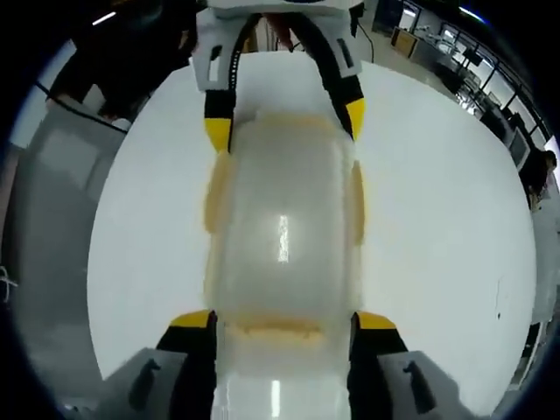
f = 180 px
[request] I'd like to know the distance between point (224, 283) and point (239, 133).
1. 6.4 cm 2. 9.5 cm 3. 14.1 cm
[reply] 3
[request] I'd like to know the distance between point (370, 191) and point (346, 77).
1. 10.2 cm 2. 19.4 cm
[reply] 1
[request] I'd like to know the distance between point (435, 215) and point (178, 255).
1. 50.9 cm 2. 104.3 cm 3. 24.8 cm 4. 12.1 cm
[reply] 3
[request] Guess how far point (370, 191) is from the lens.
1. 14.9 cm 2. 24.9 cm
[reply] 1
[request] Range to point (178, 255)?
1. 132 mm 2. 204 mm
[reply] 1
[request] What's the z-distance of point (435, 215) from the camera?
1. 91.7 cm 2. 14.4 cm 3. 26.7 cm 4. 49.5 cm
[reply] 2
